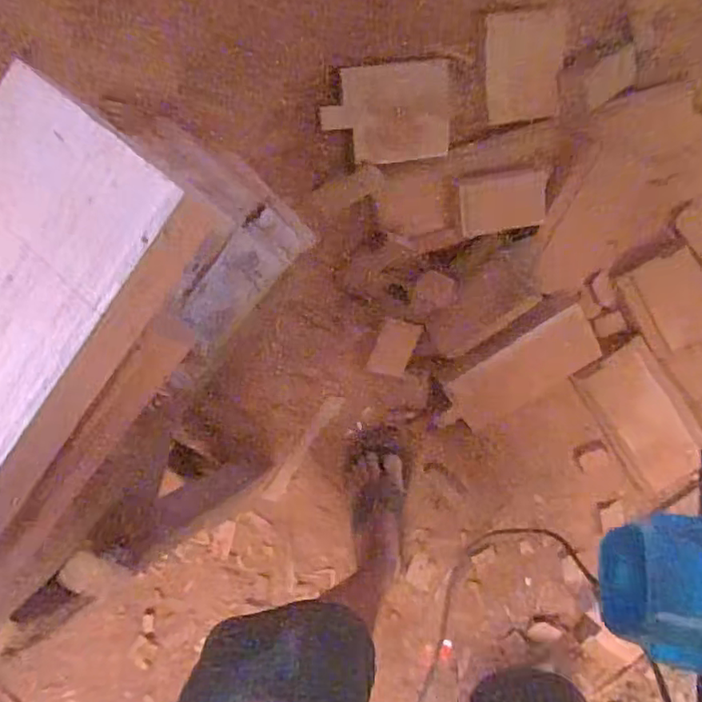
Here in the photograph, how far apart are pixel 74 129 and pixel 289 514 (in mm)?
904

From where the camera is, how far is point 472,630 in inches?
43.03

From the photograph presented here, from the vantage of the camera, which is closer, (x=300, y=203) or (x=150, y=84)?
(x=150, y=84)

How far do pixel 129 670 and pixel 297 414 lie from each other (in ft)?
2.095

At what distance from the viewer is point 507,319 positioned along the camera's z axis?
97.2 cm

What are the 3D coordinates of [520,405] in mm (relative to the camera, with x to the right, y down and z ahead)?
(278, 90, 1021)

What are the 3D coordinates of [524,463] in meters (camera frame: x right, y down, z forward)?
(0.291, 0.188, 1.044)

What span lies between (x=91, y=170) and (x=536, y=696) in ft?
1.876

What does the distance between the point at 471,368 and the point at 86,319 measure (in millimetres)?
797

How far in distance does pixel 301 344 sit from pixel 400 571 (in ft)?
1.436

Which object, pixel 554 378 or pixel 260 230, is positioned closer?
pixel 260 230

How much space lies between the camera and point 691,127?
0.946m

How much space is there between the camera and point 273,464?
105.9 centimetres

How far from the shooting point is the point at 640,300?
3.210ft

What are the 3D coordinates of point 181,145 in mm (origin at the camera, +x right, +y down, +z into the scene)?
(-197, -239, 725)

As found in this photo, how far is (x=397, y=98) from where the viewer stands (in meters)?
0.831

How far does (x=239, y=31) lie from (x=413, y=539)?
2.670ft

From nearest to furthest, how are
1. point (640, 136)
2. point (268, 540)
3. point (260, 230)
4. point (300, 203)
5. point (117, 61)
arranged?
point (260, 230)
point (117, 61)
point (300, 203)
point (640, 136)
point (268, 540)

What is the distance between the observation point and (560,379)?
39.43 inches

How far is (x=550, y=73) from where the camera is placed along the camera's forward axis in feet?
2.958

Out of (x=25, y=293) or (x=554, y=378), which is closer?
(x=25, y=293)

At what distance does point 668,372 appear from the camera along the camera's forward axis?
39.34 inches

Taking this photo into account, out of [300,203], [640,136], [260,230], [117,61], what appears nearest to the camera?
[260,230]
